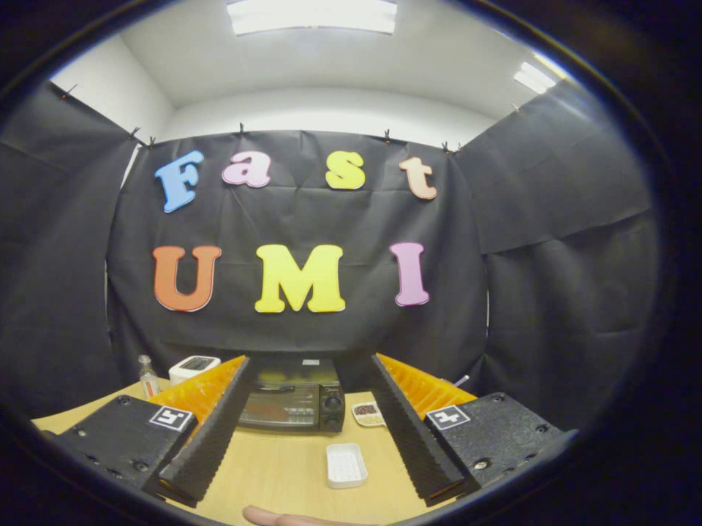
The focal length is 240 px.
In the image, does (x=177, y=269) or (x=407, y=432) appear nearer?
(x=407, y=432)

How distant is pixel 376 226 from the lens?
98.3 cm

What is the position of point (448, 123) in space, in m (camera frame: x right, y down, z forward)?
(0.723, -1.079, 1.222)

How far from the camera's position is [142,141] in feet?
2.399

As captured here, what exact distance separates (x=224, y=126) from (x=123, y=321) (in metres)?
1.265

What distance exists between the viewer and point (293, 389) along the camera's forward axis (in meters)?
0.433

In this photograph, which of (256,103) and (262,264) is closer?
(262,264)

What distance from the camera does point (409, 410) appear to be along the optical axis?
79mm

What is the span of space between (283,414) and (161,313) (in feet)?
2.194

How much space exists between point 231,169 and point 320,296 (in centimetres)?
77.0

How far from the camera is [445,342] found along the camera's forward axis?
0.916 metres

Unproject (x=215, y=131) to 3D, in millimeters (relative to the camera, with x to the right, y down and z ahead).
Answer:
(-688, -832, 914)

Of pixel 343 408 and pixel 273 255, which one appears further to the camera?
pixel 273 255

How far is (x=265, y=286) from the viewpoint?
839 millimetres

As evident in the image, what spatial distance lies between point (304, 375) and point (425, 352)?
0.586 metres

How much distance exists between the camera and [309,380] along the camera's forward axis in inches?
18.81

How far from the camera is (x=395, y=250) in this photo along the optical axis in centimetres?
95.9

